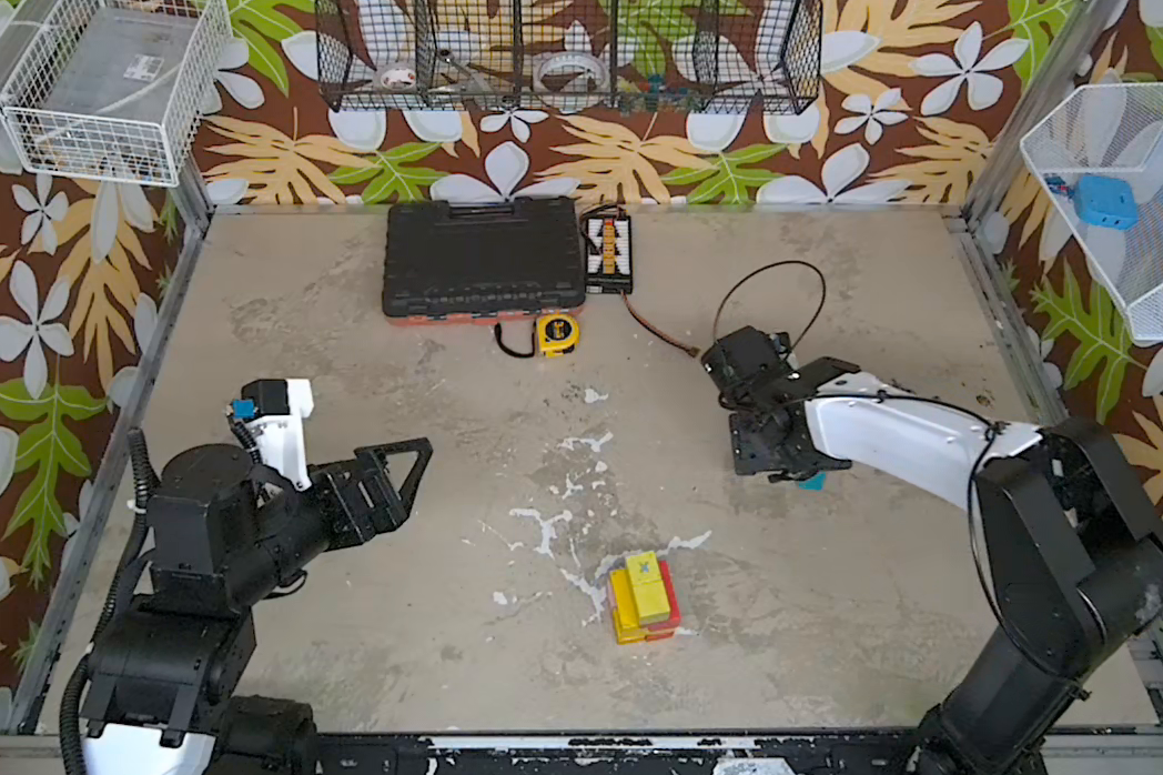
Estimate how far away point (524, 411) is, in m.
1.012
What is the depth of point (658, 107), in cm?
95.2
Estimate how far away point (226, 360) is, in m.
1.076
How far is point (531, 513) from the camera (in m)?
0.928
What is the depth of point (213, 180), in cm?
123.0
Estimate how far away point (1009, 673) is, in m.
0.562
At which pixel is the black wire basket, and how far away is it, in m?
(687, 21), 0.982 m
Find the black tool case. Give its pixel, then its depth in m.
(485, 258), 1.133 m
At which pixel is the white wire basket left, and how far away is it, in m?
(118, 64), 0.879 m
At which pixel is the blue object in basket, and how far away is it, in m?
(1101, 201), 0.870 m
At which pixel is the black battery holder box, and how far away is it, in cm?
(608, 239), 116.8 cm
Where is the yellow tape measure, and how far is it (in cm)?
(558, 332), 105.8 cm
